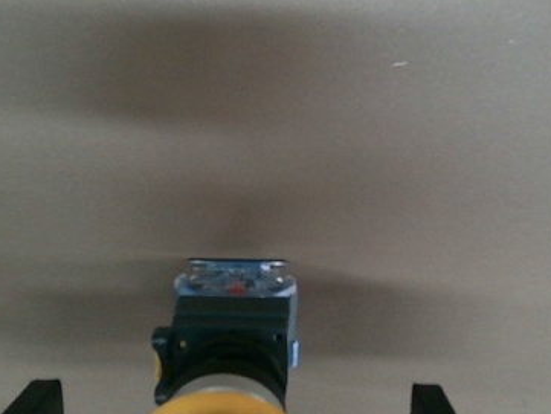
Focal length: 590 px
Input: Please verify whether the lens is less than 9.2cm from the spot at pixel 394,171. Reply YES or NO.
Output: NO.
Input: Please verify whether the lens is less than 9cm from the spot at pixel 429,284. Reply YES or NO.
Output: NO.
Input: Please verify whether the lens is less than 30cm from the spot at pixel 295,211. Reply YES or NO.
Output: YES.
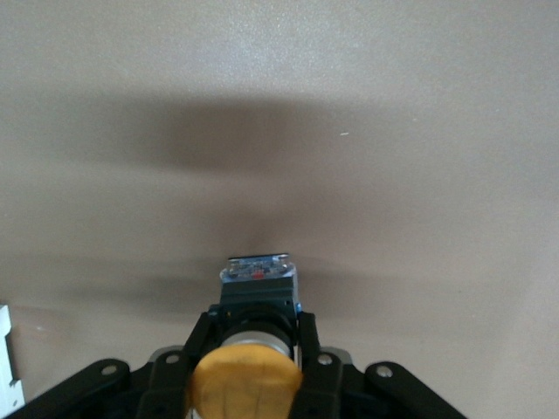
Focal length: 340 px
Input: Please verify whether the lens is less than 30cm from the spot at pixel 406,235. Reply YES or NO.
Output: YES.
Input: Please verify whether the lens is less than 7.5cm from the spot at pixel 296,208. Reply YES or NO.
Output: NO.
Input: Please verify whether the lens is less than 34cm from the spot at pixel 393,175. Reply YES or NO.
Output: YES.
